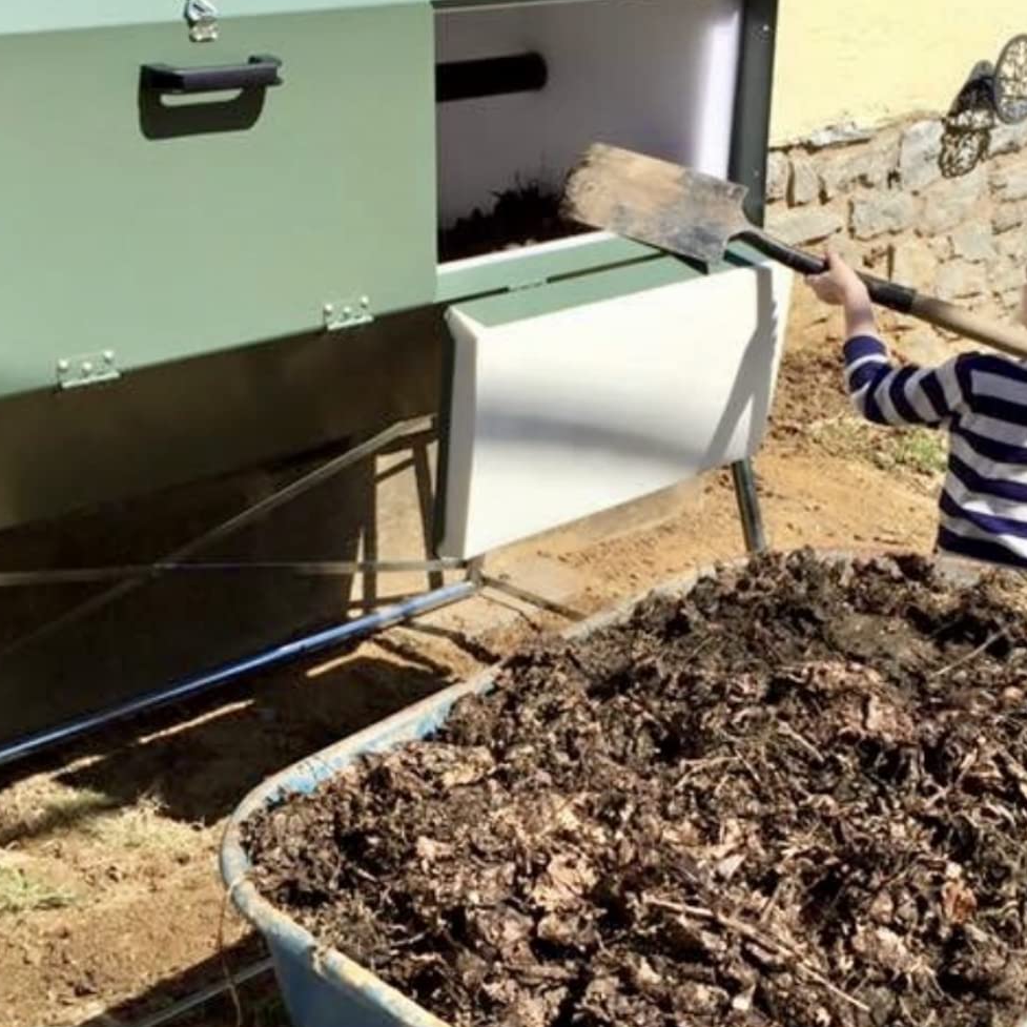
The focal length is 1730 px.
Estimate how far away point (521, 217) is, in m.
3.561
